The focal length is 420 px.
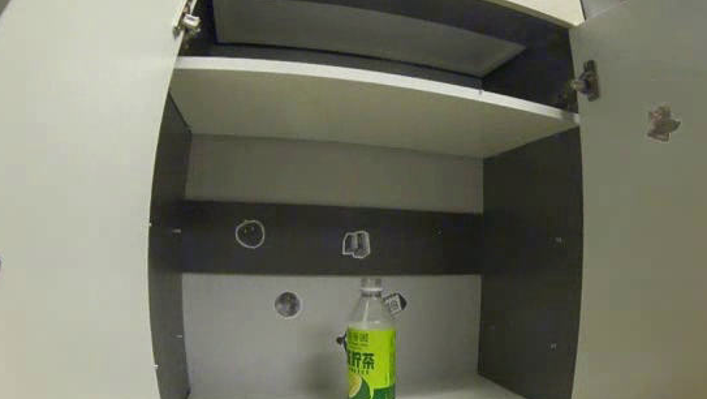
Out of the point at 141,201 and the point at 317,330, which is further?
the point at 317,330

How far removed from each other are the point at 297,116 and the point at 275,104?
0.050m

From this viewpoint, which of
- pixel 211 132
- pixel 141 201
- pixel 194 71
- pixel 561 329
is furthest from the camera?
pixel 211 132

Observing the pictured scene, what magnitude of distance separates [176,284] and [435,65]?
0.583 metres

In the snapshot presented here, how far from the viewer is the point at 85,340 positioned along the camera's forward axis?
7.51 inches

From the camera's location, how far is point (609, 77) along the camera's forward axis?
1.358ft

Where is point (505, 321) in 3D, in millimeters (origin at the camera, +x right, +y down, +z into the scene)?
(242, 221, 608)

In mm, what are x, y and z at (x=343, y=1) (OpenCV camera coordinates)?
(-24, -301, 505)

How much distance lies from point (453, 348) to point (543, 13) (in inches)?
24.69

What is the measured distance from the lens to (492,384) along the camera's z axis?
614 millimetres

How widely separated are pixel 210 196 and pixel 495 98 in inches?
17.11

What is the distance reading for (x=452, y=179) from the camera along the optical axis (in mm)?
708

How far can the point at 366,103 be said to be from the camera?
1.605 feet

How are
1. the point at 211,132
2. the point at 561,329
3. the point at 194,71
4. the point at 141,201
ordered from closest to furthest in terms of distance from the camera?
the point at 141,201 → the point at 194,71 → the point at 561,329 → the point at 211,132

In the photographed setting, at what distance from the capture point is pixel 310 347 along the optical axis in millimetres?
614

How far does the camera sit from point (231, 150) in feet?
2.079

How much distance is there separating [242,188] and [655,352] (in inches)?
23.62

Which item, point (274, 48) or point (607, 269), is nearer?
point (607, 269)

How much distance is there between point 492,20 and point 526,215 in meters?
0.333

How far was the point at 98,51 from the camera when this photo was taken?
192 mm

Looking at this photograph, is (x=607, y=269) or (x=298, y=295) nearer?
(x=607, y=269)

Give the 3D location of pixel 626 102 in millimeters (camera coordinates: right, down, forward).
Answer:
(302, -135, 388)

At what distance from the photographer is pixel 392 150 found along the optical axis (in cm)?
69.1
